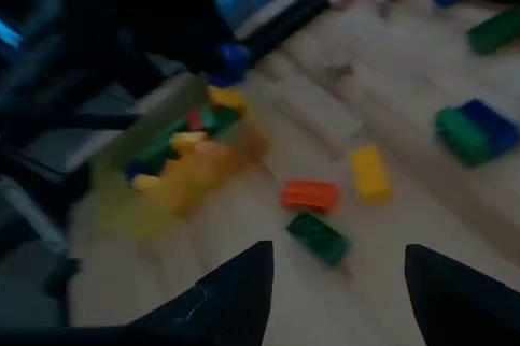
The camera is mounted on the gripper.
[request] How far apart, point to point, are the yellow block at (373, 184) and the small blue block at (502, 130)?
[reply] 132 mm
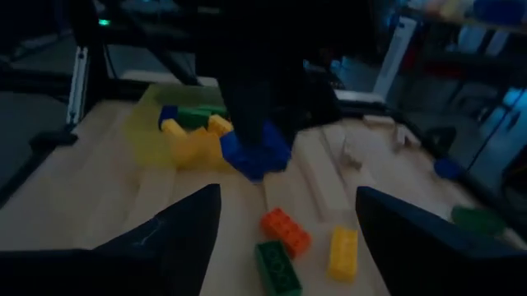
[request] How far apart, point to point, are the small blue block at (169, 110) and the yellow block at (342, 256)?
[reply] 404 mm
